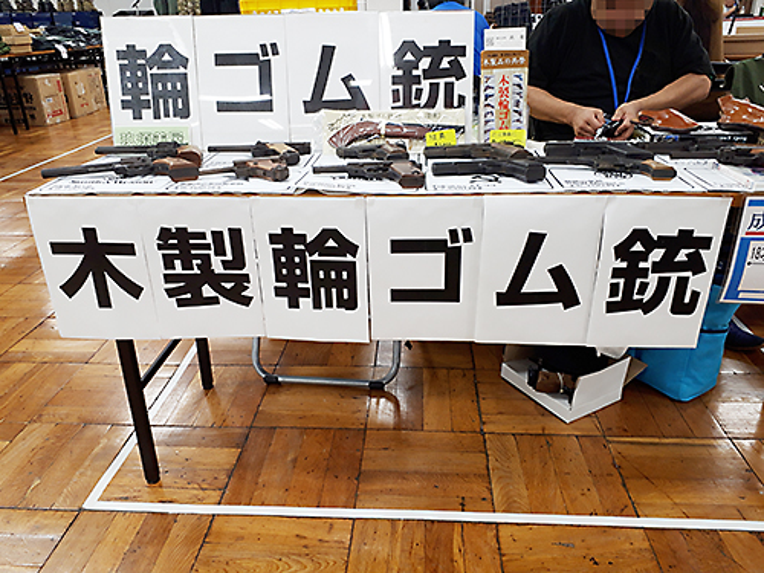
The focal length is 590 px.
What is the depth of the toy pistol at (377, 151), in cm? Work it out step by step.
Opposite edges: (336, 150), (407, 150)
Physical span ~ 16.3 cm
Apparent span = 407 - 336 = 71 px
Distance from the camera = focal length * physical span / apparent span = 590 * 16.3 / 71 = 135.5 cm
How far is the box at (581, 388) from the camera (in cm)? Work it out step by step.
Opposite edges: (501, 366), (644, 368)
Physical span ~ 41.2 cm
Apparent span = sqrt((644 - 501)**2 + (368 - 366)**2) = 143 px
Distance from the camera = focal length * physical span / apparent span = 590 * 41.2 / 143 = 170.0 cm
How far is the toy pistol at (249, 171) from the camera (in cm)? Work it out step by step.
Opposite edges: (199, 169), (289, 174)
Physical span ~ 17.7 cm
Apparent span = sqrt((289 - 199)**2 + (174 - 169)**2) = 90 px
Distance from the camera = focal length * physical span / apparent span = 590 * 17.7 / 90 = 116.0 cm
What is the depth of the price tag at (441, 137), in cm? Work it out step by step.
Opposite edges: (425, 139), (456, 136)
Physical span ~ 7.3 cm
Apparent span = sqrt((456 - 425)**2 + (139 - 136)**2) = 31 px
Distance from the camera = focal length * physical span / apparent span = 590 * 7.3 / 31 = 138.9 cm
